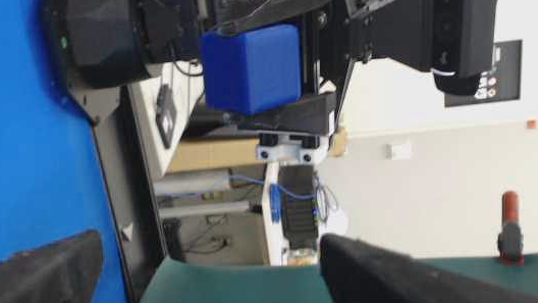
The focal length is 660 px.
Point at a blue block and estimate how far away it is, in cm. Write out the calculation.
Position in the image: (252, 68)
Opposite edges: (203, 75), (300, 66)
Apparent span = √((300 − 203)² + (75 − 66)²) = 97 px
Real span ≈ 5.3 cm
Depth = focal length × real span / apparent span = 660 × 5.3 / 97 = 36.1 cm
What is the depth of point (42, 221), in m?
0.654
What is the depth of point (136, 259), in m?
0.904
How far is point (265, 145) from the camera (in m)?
0.439
